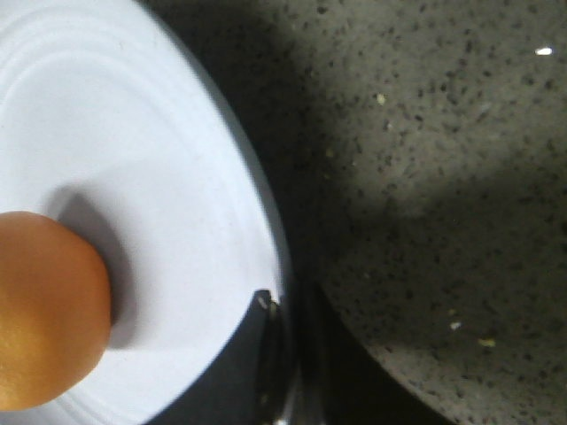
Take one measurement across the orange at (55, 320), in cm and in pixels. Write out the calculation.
Real size: about 6.2 cm
Opposite edges: (55, 221), (55, 397)
Apparent size = 397 - 221 = 176 px
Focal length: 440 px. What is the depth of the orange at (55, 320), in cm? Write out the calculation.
Distance = focal length * real size / apparent size = 440 * 6.2 / 176 = 15.5 cm
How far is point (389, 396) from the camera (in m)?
0.067
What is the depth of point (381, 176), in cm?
12.9
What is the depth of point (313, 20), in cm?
13.4
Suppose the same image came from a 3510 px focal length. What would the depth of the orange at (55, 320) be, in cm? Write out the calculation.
Distance = focal length * real size / apparent size = 3510 * 6.2 / 176 = 123.6 cm
